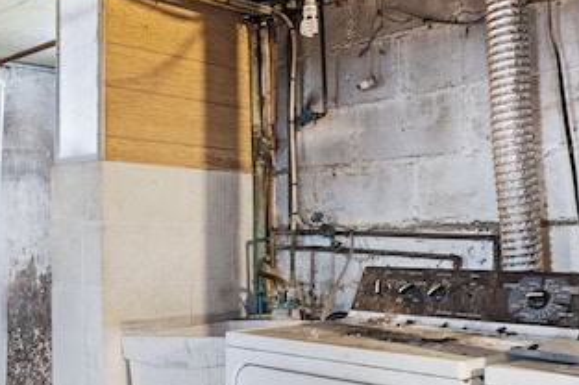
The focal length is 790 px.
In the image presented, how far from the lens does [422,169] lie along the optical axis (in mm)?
2630

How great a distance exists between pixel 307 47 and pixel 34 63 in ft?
5.01

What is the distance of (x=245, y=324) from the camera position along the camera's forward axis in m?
2.79

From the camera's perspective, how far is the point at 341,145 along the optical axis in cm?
286

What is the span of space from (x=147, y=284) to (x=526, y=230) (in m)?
1.23

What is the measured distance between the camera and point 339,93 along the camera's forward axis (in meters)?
2.88

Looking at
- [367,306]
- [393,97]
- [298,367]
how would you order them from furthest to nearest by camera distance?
1. [393,97]
2. [367,306]
3. [298,367]

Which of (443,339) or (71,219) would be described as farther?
(71,219)

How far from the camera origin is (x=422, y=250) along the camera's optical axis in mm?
2602

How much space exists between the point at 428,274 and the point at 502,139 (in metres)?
0.41

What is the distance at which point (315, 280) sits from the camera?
2.89 meters

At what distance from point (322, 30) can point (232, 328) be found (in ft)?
3.71

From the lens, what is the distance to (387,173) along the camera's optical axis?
8.94ft

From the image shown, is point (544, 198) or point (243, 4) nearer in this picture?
point (544, 198)

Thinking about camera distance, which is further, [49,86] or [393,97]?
[49,86]

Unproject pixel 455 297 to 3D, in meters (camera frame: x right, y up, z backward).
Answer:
(0.44, -0.28, -2.14)

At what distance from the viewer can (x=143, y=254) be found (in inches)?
105

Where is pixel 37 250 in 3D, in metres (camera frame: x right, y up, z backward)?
(-1.23, -0.28, -3.73)

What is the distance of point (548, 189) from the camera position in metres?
2.36

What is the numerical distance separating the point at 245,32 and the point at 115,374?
139 centimetres

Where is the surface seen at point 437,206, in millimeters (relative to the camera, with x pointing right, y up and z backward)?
(463, -48, -2584)

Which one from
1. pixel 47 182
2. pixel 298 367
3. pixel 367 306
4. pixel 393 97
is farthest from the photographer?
pixel 47 182

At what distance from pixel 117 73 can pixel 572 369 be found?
5.59 feet
